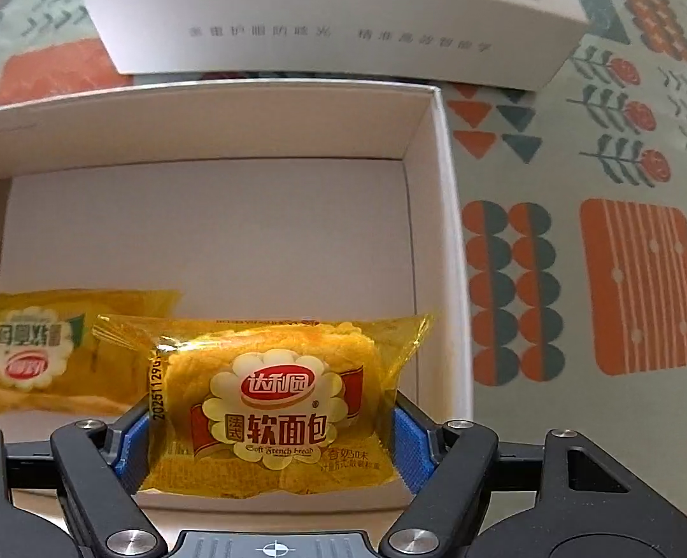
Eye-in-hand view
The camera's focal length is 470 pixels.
Estimate the camera's range to the surface at (x=430, y=396). (Unit: cm) Format: JSON
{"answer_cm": 18.7}
I'm trying to tell which is farther from the camera, the surface at (x=202, y=329) or the surface at (x=68, y=364). Format: JSON
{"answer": "surface at (x=68, y=364)"}
In this image, which is closer: the surface at (x=447, y=358) or the surface at (x=27, y=221)? Format: JSON
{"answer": "surface at (x=447, y=358)"}
depth check: the surface at (x=259, y=104) vs the surface at (x=355, y=25), which is farther
Format: JSON
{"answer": "surface at (x=355, y=25)"}
